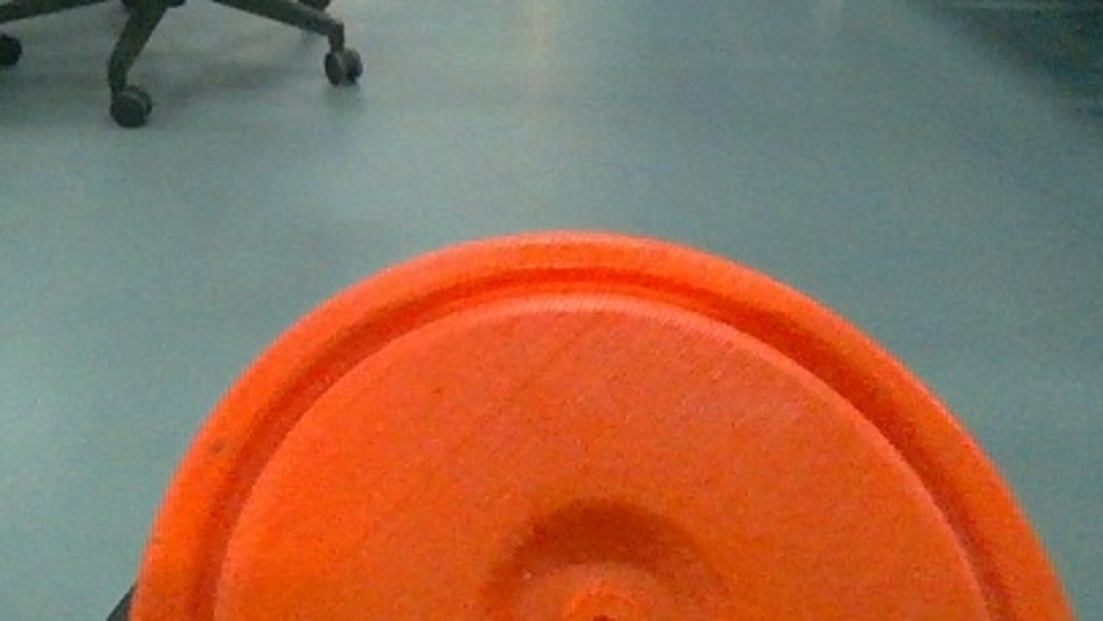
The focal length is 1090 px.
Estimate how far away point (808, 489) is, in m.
0.063
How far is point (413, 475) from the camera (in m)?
0.064
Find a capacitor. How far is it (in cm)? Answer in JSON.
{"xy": [608, 532], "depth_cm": 6.4}
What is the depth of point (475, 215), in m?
1.384
